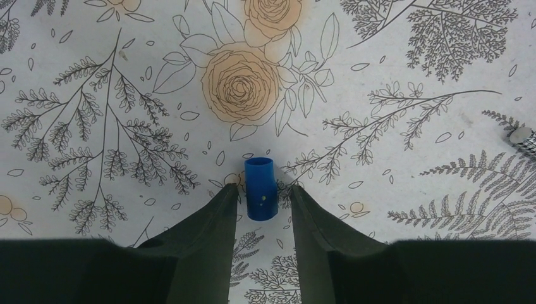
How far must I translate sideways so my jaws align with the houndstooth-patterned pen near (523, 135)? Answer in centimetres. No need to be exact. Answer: 13 centimetres right or so.
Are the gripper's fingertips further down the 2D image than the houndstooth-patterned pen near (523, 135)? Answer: Yes.
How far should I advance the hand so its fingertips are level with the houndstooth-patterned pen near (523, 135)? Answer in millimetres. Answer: Approx. 15 millimetres.
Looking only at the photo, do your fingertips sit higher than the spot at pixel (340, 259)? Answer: Yes.
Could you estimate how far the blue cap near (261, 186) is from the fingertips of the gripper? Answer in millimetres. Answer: Something like 9 millimetres.
